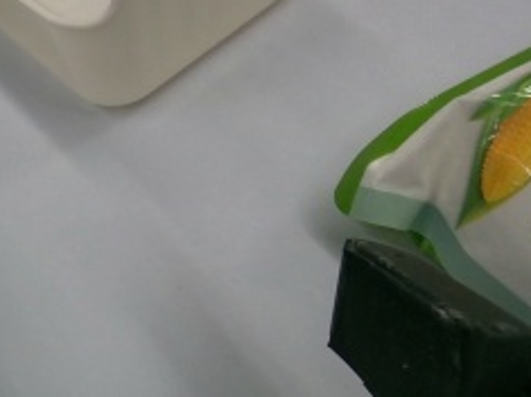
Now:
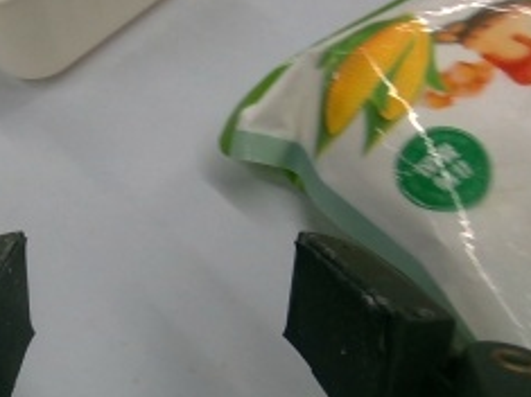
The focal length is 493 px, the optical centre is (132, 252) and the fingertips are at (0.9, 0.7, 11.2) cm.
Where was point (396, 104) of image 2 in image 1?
out of view
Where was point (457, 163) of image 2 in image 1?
out of view
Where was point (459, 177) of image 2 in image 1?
out of view
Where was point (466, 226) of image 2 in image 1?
out of view
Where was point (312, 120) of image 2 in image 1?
[460, 181]
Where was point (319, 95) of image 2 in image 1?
[473, 153]
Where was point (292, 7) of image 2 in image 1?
[408, 33]
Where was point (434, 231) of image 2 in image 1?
out of view
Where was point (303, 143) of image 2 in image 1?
[440, 205]
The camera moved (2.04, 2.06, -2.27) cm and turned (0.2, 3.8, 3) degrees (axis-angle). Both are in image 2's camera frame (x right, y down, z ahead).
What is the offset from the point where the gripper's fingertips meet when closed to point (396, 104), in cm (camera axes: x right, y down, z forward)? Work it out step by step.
Match in image 1: out of view, so can't triangulate
Estimated depth ≈ 14.7 cm
Right of the camera = (x − centre x) × depth ÷ focal length = (396 − 132) × 14.7 ÷ 493 = 7.9 cm
Down from the camera = (y − centre y) × depth ÷ focal length = (104 − 252) × 14.7 ÷ 493 = -4.4 cm
From the fingertips = (right, down, depth) − fingertips = (7.9, -4.4, 14.7) − (0.9, 0.7, 11.2) = (7.0, -5.1, 3.5) cm
Would closing now pinch that exact spot? no
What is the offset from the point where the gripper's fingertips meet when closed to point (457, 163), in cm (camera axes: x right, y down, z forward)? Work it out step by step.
Match in image 1: out of view, so can't triangulate
Estimated depth ≈ 13.9 cm
Right of the camera = (x − centre x) × depth ÷ focal length = (457 − 132) × 13.9 ÷ 493 = 9.2 cm
Down from the camera = (y − centre y) × depth ÷ focal length = (163 − 252) × 13.9 ÷ 493 = -2.5 cm
From the fingertips = (right, down, depth) − fingertips = (9.2, -2.5, 13.9) − (0.9, 0.7, 11.2) = (8.3, -3.2, 2.7) cm
Would closing now pinch that exact spot? no
